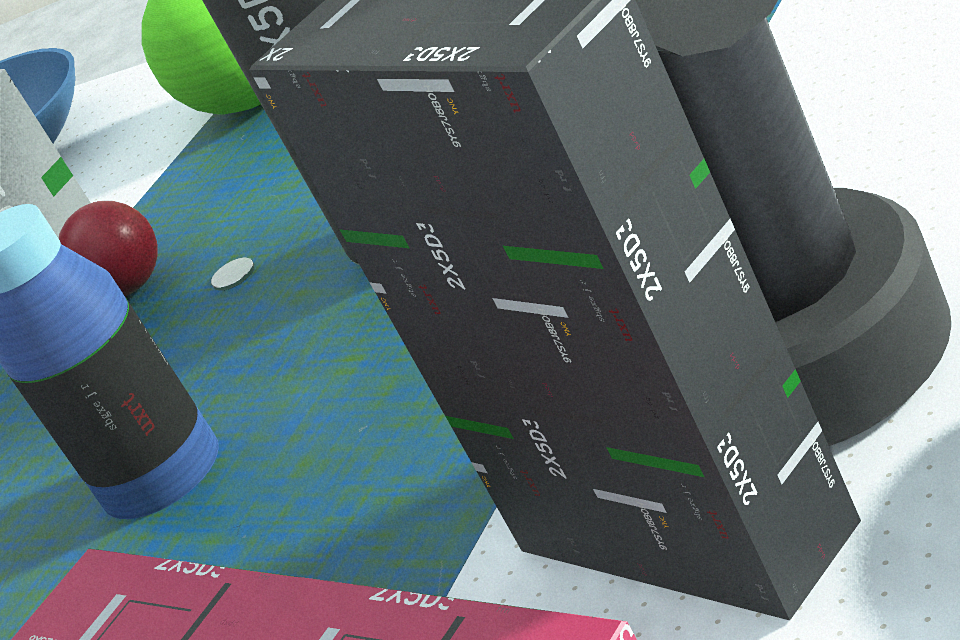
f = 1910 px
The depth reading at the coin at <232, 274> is 0.746m.
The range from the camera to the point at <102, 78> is 0.994m.
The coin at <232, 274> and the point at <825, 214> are 0.305m apart.
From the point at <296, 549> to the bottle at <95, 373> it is 0.088m.
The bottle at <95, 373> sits 0.607m from the camera.
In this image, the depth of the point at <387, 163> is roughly 0.444m.
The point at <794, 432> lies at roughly 0.464m from the camera.
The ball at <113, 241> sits 0.750m from the camera.
